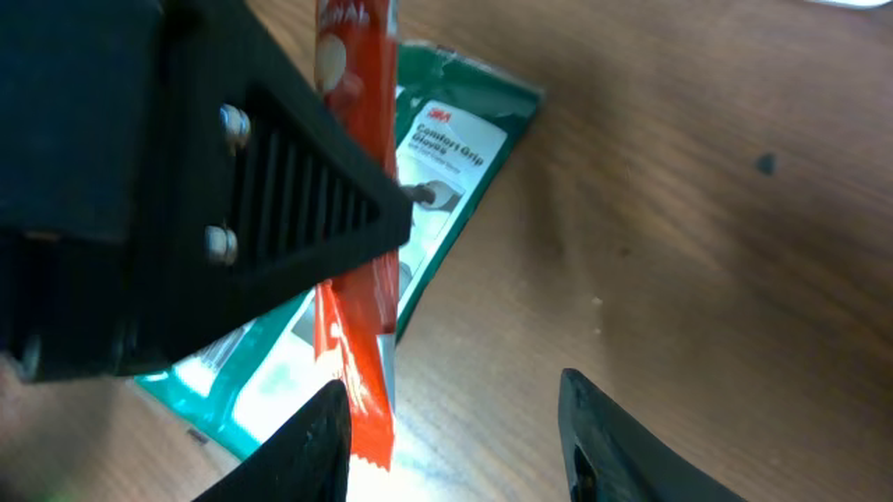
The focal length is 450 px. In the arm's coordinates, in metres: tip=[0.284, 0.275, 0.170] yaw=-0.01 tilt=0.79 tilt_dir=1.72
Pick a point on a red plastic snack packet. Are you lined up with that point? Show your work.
Red plastic snack packet: at (355, 70)
Going straight down, the gripper lands at: (491, 413)
Error right in the picture ≈ -0.022 m
Error up in the picture ≈ 0.085 m
Picture right, in the arm's axes = (cos(yaw), sin(yaw)) = (cos(-0.01), sin(-0.01)) = (1.000, -0.010)
Picture up, in the arm's axes = (-sin(yaw), cos(yaw)) = (0.010, 1.000)
Move = error right · picture right + error up · picture up = -0.022 · (1.000, -0.010) + 0.085 · (0.010, 1.000) = (-0.021, 0.085) m
Target = tip + move = (0.284, 0.275) + (-0.021, 0.085) = (0.263, 0.360) m
Length of the move = √((-0.021)² + 0.085²) = 0.088 m
Lined up (within 0.02 m)? 0.088 ≥ 0.02, so no
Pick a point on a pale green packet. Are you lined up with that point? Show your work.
Pale green packet: at (237, 388)
Going straight down, the gripper lands at: (491, 413)
Error right in the picture ≈ -0.150 m
Error up in the picture ≈ 0.012 m
Picture right, in the arm's axes = (cos(yaw), sin(yaw)) = (cos(-0.01), sin(-0.01)) = (1.000, -0.010)
Picture up, in the arm's axes = (-sin(yaw), cos(yaw)) = (0.010, 1.000)
Move = error right · picture right + error up · picture up = -0.150 · (1.000, -0.010) + 0.012 · (0.010, 1.000) = (-0.150, 0.013) m
Target = tip + move = (0.284, 0.275) + (-0.150, 0.013) = (0.134, 0.288) m
Length of the move = √((-0.150)² + 0.013²) = 0.151 m
Lined up (within 0.02 m)? 0.151 ≥ 0.02, so no
